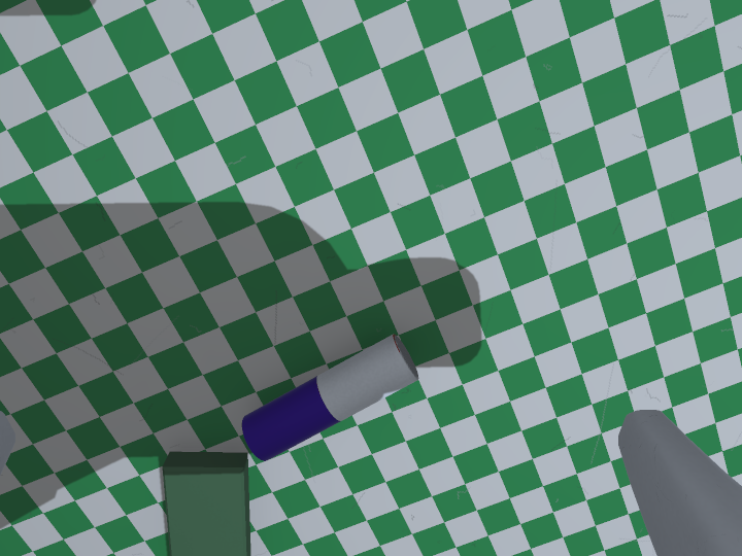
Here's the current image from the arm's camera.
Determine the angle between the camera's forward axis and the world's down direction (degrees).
19
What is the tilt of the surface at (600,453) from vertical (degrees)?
90
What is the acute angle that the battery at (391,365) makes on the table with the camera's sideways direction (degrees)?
30
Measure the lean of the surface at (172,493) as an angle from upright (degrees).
90
